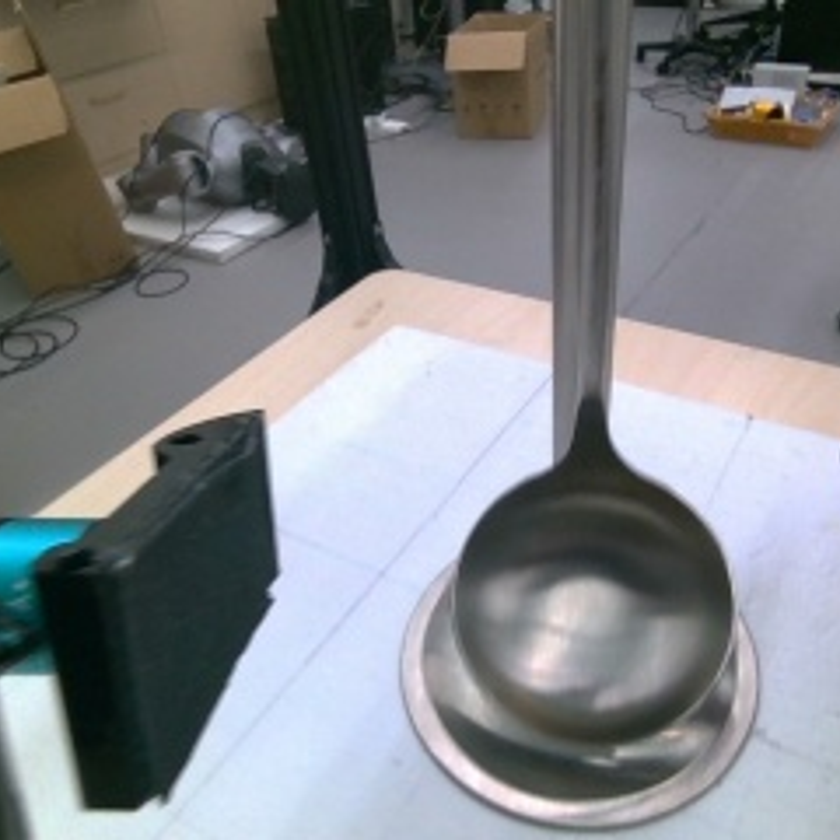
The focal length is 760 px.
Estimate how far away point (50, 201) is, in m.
1.901
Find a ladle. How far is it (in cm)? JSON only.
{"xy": [579, 677], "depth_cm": 18.3}
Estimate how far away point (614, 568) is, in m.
0.193
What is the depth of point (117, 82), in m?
2.530
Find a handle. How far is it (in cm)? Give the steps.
Position in the image: (586, 201)
Edge pixels: (554, 229), (617, 229)
Apparent size = 617 - 554 = 63 px
Physical size ~ 1.7 cm
Distance from the camera = focal length * physical size / apparent size = 760 * 1.7 / 63 = 20.5 cm
